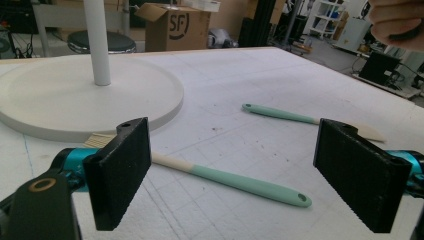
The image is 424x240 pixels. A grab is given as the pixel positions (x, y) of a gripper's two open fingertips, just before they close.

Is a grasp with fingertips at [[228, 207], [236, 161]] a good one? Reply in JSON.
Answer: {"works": true}

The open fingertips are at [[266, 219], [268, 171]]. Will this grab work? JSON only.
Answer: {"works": true}

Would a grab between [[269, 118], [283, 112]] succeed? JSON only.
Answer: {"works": false, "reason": "slips"}

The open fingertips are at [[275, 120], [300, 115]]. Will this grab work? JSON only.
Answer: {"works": false, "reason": "slips"}

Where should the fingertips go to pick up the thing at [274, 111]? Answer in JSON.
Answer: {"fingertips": [[262, 104], [273, 123]]}

